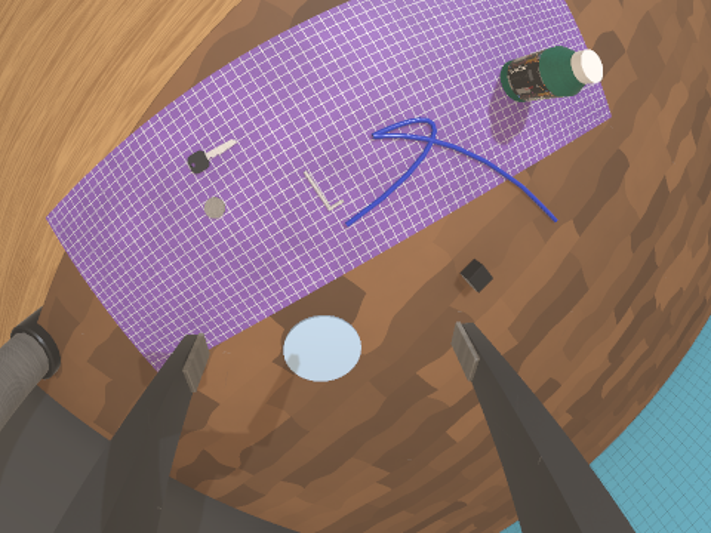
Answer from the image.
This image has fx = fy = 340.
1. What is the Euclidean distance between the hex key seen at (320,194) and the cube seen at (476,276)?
about 19 centimeters
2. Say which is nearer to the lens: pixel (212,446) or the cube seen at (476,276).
the cube seen at (476,276)
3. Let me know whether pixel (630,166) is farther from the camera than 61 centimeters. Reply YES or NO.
NO
